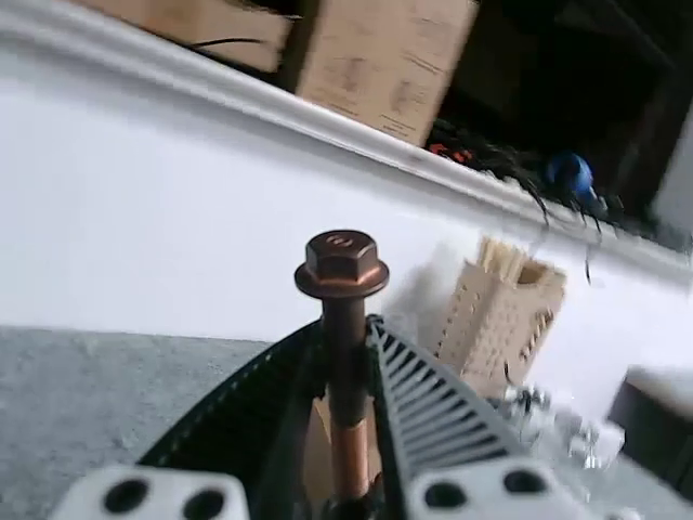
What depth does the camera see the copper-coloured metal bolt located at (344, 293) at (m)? 0.113 m
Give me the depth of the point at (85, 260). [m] 0.424 m
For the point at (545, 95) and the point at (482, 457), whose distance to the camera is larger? the point at (545, 95)
